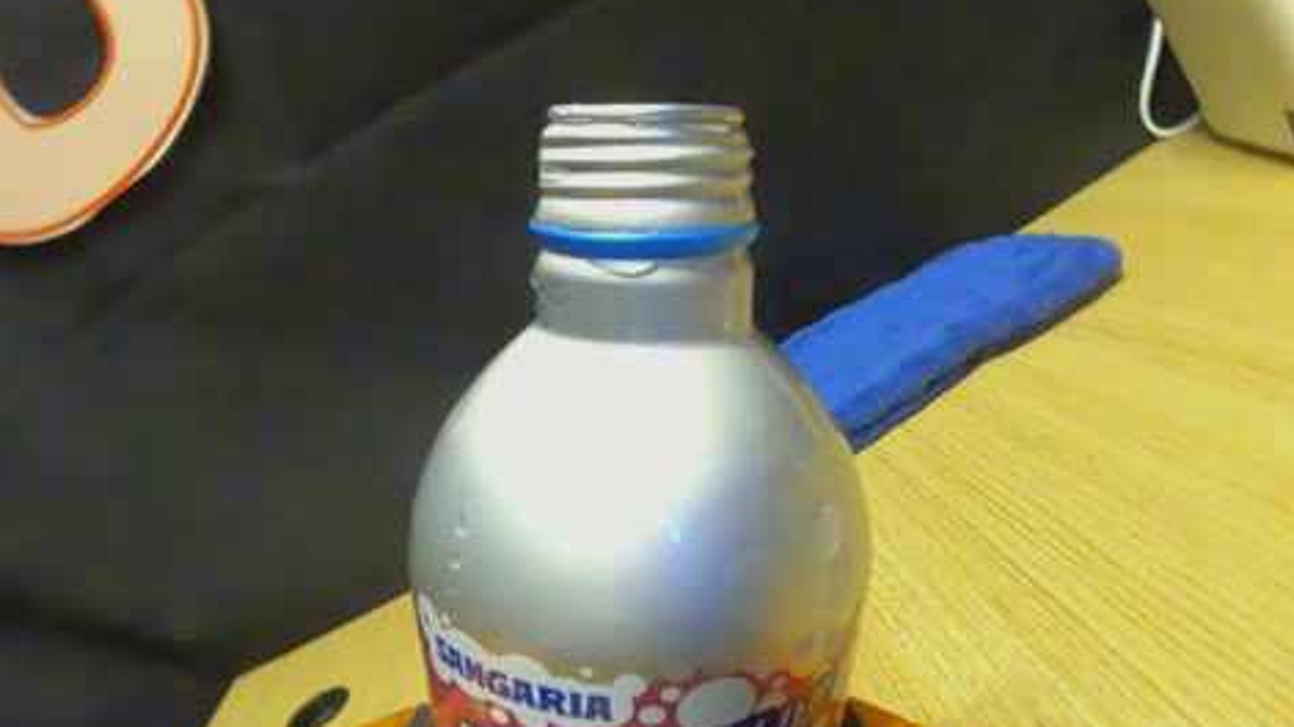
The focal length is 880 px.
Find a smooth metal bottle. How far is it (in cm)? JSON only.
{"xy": [645, 519], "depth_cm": 9.0}
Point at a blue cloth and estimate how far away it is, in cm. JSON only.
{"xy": [987, 293], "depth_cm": 43.8}
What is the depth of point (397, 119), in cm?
46.3
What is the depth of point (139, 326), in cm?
48.2
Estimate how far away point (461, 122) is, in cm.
47.0
